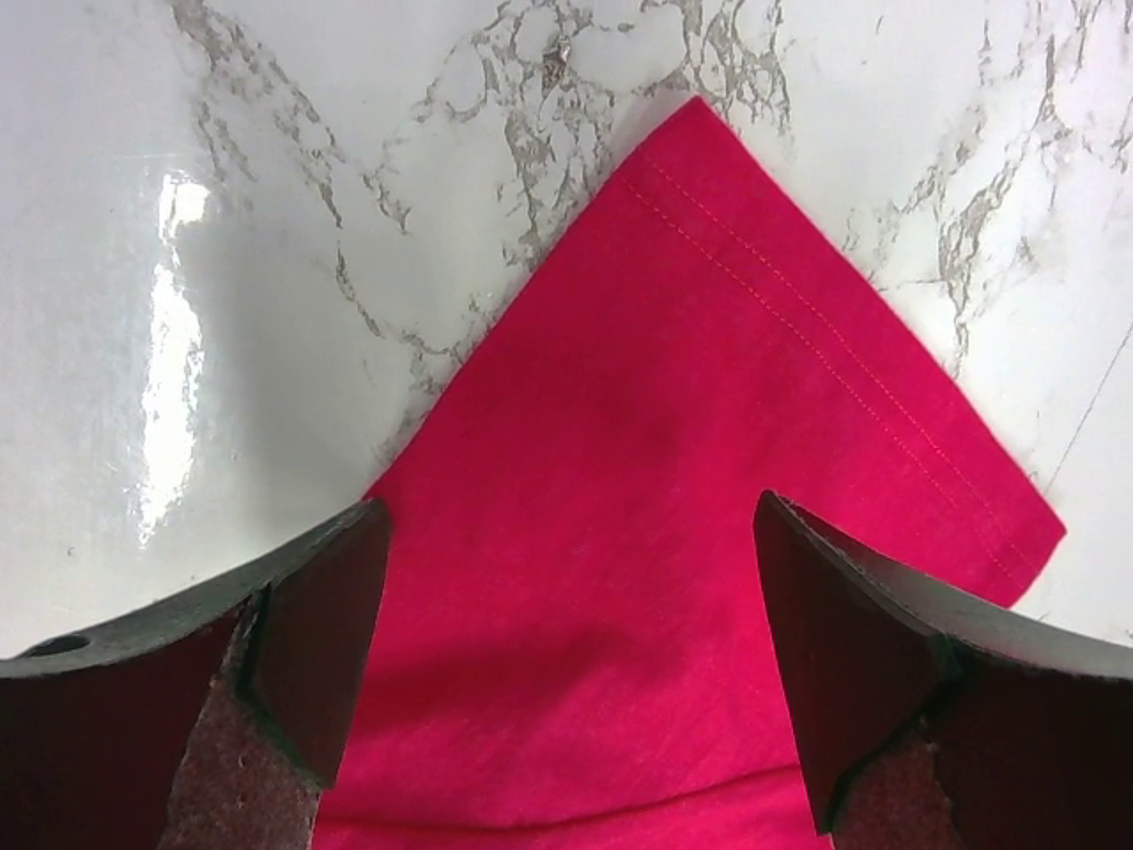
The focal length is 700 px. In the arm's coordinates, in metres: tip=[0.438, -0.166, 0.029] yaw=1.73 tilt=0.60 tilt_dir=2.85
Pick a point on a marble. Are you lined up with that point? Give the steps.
Marble: at (273, 211)
Spot straight below the gripper: (553, 492)
Error right in the image ≈ -0.052 m
Error up in the image ≈ 0.064 m
Image right, in the arm's axes = (cos(yaw), sin(yaw)) = (cos(1.73), sin(1.73)) = (-0.159, 0.987)
Image up, in the arm's axes = (-sin(yaw), cos(yaw)) = (-0.987, -0.159)
Move = error right × image right + error up × image up = -0.052 × (-0.159, 0.987) + 0.064 × (-0.987, -0.159) = (-0.055, -0.061) m
Target = tip + move = (0.438, -0.166) + (-0.055, -0.061) = (0.383, -0.227) m
Distance to move = √((-0.055)² + (-0.061)²) = 0.082 m
Lined up (within 0.02 m)? 0.082 ≥ 0.02, so no
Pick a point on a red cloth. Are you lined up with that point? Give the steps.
Red cloth: at (572, 686)
Spot straight below the gripper: (553, 492)
Error right in the image ≈ 0.003 m
Error up in the image ≈ -0.054 m
Image right, in the arm's axes = (cos(yaw), sin(yaw)) = (cos(1.73), sin(1.73)) = (-0.159, 0.987)
Image up, in the arm's axes = (-sin(yaw), cos(yaw)) = (-0.987, -0.159)
Move = error right × image right + error up × image up = 0.003 × (-0.159, 0.987) + (-0.054) × (-0.987, -0.159) = (0.053, 0.012) m
Target = tip + move = (0.438, -0.166) + (0.053, 0.012) = (0.491, -0.154) m
Distance to move = √(0.053² + 0.012²) = 0.054 m
Lined up (within 0.02 m)? 0.054 ≥ 0.02, so no
